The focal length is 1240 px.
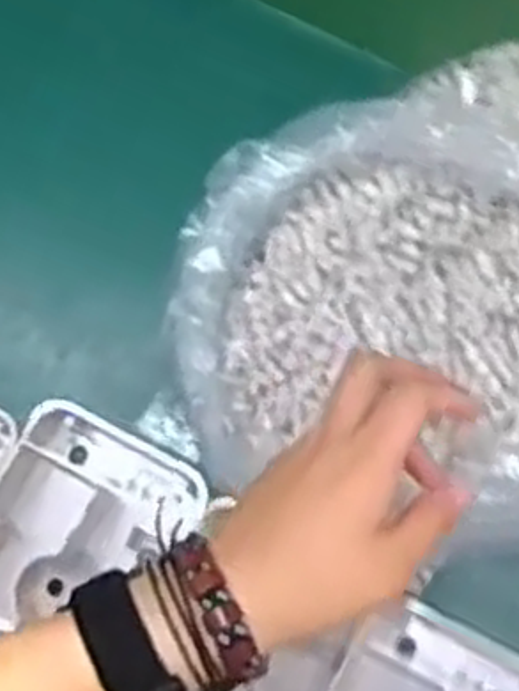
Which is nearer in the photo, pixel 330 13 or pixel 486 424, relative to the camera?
pixel 486 424

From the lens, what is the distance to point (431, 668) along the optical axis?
0.609 m

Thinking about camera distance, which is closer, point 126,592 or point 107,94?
point 126,592

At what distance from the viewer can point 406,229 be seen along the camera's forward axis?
2.130ft

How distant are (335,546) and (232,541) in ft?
0.125

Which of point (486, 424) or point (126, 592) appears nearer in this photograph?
point (126, 592)

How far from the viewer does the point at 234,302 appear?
2.100 ft

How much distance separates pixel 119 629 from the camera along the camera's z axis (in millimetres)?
435

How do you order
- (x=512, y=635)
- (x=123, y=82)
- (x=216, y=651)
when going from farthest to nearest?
(x=123, y=82), (x=512, y=635), (x=216, y=651)

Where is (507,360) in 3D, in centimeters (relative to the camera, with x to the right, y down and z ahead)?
(12.5, 0.8, 61.5)

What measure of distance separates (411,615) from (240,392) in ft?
0.461

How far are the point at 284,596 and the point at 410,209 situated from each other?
26.8 cm

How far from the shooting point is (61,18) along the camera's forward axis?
0.836m

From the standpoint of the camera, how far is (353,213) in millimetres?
647

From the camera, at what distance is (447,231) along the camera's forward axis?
647mm

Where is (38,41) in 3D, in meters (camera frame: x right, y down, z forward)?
(-0.146, -0.202, 0.837)

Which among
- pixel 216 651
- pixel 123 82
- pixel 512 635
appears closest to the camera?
pixel 216 651

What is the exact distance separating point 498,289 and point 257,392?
133mm

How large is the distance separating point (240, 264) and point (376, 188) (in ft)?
0.267

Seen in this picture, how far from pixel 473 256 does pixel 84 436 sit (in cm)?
22.4

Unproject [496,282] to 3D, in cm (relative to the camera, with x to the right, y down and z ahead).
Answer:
(12.1, -3.2, 62.2)

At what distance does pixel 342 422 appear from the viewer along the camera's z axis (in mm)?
474

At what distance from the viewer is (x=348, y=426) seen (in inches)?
18.62
